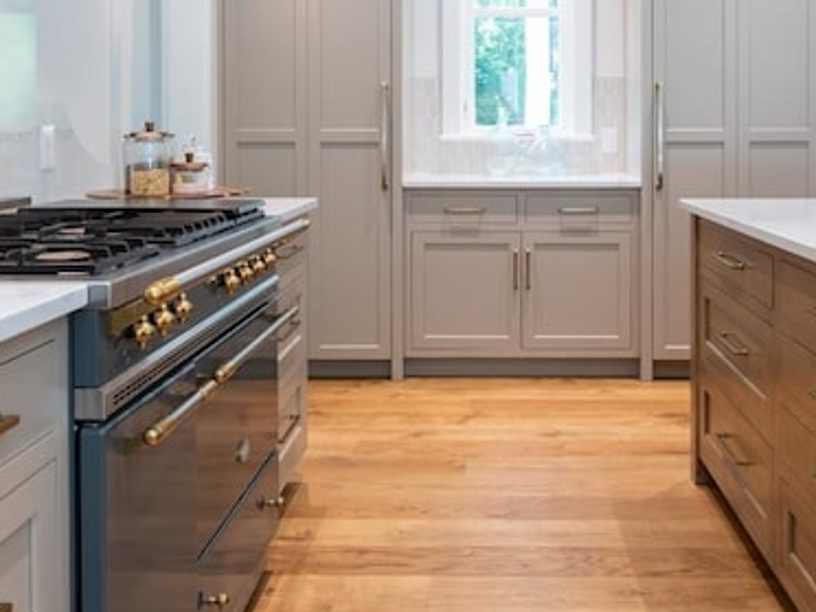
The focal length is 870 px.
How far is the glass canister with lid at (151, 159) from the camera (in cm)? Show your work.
Endpoints: (147, 121), (147, 197)
True size ≈ 22.6 cm
Apparent size = 197 − 121 = 76 px
Distance = focal length × true size / apparent size = 870 × 22.6 / 76 = 258.7 cm
